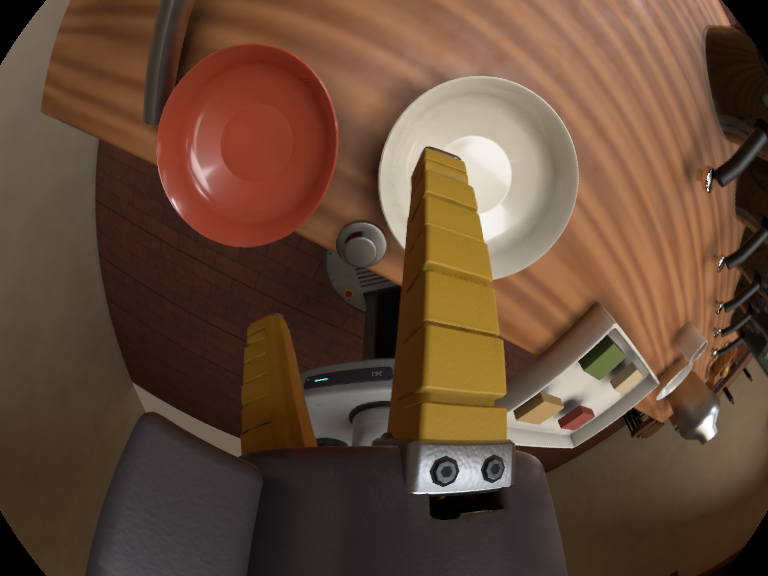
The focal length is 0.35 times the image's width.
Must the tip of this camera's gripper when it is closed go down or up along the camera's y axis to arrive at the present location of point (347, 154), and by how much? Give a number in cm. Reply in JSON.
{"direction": "up", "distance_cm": 13.7}

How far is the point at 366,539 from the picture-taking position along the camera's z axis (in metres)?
0.024

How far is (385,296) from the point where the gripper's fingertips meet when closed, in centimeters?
101.7

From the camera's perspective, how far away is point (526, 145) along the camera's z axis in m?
0.213

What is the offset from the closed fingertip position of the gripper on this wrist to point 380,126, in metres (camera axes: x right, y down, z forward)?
(-0.004, -0.159, 0.081)

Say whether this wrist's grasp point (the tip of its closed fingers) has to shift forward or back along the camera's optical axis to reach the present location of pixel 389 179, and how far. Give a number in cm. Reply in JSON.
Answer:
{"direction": "forward", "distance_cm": 7.5}

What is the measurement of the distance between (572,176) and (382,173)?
0.180 m

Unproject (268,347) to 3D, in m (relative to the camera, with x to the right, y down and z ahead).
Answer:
(-0.055, 0.029, 0.118)

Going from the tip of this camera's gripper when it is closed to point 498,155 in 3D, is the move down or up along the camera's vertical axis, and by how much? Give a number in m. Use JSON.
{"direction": "up", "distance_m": 0.138}

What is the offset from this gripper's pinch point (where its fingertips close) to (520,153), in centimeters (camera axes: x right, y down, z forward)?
(13.6, -14.1, 8.0)

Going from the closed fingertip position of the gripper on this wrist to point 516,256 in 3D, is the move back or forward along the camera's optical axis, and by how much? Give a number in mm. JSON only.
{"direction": "forward", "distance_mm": 114}

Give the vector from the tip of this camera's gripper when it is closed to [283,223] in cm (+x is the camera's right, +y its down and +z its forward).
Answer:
(-9.7, -6.7, 9.7)

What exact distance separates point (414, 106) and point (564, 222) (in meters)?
0.178

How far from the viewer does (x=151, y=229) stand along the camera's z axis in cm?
123.6

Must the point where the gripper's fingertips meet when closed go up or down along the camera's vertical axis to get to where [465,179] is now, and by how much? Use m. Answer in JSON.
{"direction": "up", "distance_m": 0.042}

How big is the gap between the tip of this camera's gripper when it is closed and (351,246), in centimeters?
14.1

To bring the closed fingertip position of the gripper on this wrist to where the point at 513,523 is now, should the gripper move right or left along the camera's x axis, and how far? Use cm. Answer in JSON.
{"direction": "right", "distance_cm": 1.9}

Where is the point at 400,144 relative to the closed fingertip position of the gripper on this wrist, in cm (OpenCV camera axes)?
(1.3, -12.9, 6.7)

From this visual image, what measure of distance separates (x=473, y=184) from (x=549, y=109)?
11.0 cm

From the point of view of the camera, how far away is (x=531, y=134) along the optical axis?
20.2 centimetres
